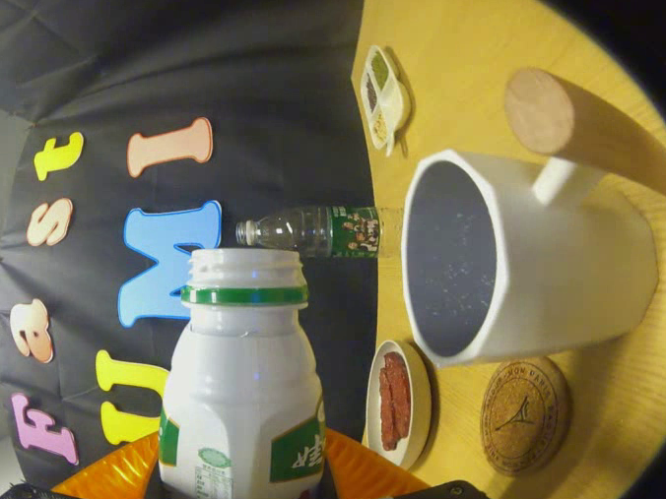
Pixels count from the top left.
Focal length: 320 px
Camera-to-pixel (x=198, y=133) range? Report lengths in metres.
0.843 m

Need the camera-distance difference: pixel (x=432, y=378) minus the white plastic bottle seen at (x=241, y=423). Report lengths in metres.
0.237 m

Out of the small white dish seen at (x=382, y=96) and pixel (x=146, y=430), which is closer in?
the small white dish seen at (x=382, y=96)

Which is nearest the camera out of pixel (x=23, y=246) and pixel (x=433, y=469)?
pixel (x=433, y=469)

